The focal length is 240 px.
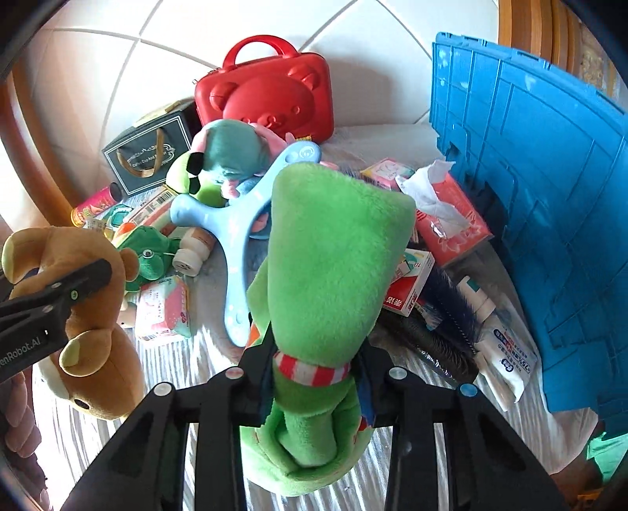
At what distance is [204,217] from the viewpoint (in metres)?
0.317

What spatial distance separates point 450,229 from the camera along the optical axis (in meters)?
0.262

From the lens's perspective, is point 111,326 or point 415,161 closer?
point 111,326

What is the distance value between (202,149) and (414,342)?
1.121 feet

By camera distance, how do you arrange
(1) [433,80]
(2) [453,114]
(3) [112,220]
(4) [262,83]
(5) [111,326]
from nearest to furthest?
(5) [111,326] → (2) [453,114] → (1) [433,80] → (4) [262,83] → (3) [112,220]

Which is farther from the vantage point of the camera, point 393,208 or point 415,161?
point 415,161

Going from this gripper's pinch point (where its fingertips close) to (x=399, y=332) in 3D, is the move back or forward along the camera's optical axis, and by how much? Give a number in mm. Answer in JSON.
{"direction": "forward", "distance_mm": 119}

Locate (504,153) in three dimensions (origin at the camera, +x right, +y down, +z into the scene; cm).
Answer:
(22.6, -13.3, 19.4)

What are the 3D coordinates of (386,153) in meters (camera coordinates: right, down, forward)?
(0.171, -0.262, 0.500)

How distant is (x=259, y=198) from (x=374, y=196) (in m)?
0.234

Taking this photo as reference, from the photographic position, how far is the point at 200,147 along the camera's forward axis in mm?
256

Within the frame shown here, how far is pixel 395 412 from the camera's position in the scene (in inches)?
2.57

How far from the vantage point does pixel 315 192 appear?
7.7 cm

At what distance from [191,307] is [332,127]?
48.5 centimetres

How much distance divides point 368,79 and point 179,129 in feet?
1.686

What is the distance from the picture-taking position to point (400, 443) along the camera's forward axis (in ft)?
0.163

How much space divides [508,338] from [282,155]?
372 mm

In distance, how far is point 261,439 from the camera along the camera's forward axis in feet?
0.315

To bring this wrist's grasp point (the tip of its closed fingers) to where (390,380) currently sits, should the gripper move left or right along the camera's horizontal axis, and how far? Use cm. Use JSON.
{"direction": "right", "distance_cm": 2.6}

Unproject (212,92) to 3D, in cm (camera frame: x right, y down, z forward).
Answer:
(-20.0, -34.3, 35.8)

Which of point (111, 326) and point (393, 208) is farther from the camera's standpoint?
point (111, 326)

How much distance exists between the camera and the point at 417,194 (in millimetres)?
242

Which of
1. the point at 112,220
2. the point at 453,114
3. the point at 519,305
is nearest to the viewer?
the point at 519,305

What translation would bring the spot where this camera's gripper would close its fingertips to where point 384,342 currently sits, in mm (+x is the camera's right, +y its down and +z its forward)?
(81, 52, 131)

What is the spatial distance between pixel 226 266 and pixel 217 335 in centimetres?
10.9

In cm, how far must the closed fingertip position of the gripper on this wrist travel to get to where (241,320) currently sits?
16.4

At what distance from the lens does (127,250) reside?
14.7 centimetres
